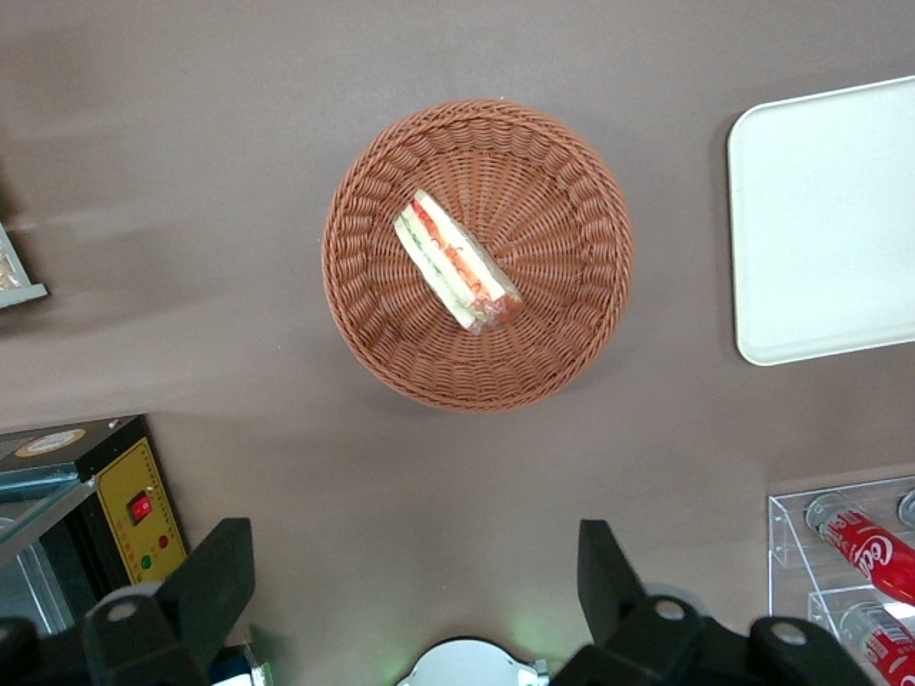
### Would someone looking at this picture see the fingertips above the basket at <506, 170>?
No.

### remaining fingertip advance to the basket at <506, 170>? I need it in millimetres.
405 millimetres.

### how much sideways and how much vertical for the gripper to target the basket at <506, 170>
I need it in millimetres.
Right 58 millimetres / up 162 millimetres.

